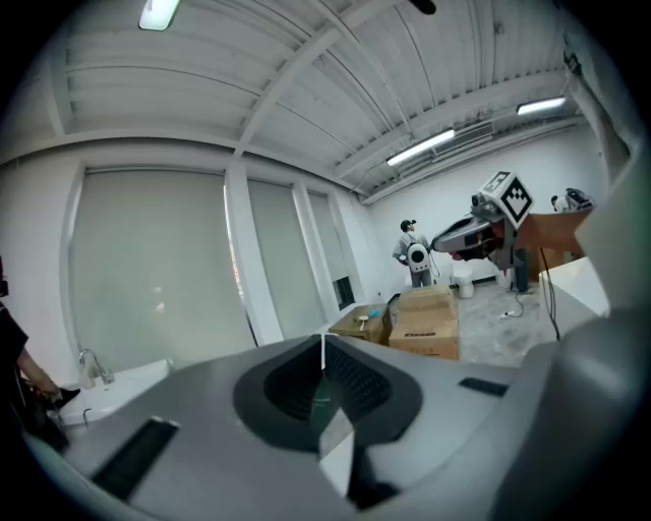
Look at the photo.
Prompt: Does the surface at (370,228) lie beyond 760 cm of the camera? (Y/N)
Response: N.

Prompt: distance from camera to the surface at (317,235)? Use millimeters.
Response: It's 1990 mm away.

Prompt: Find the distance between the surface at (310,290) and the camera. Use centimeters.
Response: 189.7 cm or so.

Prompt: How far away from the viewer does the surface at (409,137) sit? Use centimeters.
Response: Around 161.1 cm.

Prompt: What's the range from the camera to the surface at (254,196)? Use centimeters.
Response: The surface at (254,196) sits about 159.4 cm away.

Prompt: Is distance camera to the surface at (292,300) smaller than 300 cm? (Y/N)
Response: Y.

